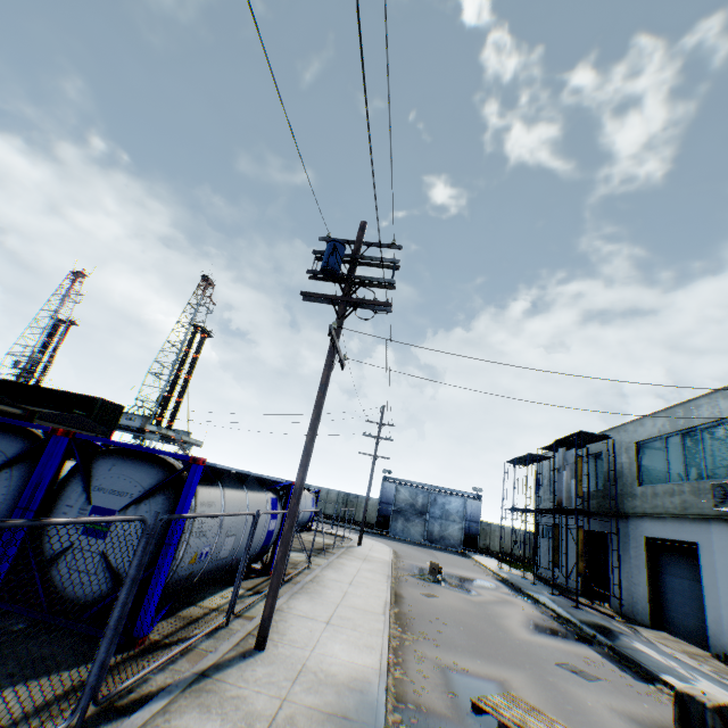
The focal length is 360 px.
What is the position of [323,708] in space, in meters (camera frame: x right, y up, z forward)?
(-0.58, -4.97, 5.26)

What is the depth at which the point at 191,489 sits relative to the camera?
264 inches

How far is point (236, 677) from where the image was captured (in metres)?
5.58

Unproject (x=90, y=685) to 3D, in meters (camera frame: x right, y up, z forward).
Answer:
(-2.97, -3.49, 3.96)

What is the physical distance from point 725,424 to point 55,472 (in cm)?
2215

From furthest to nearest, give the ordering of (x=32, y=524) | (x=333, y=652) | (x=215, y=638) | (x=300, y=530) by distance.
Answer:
(x=300, y=530) → (x=333, y=652) → (x=215, y=638) → (x=32, y=524)

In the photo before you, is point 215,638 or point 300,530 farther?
point 300,530

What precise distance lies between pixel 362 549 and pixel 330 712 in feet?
62.5

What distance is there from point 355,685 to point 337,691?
44 cm

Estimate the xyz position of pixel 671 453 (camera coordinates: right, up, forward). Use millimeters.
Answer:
(14806, -4297, 17516)

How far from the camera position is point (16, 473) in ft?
23.4

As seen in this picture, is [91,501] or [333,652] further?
[333,652]

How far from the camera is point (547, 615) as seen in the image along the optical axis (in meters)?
15.9

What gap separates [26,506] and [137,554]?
14.3 feet

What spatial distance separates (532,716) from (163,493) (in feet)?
25.3

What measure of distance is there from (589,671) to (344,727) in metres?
8.74

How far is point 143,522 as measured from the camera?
4438 mm

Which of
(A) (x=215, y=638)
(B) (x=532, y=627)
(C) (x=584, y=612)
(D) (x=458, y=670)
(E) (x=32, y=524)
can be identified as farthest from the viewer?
(C) (x=584, y=612)

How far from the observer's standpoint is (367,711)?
17.7ft

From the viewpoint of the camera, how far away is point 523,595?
19781mm

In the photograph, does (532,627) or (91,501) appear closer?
(91,501)

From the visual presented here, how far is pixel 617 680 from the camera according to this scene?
9570 mm

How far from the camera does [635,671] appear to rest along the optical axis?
10.7 m
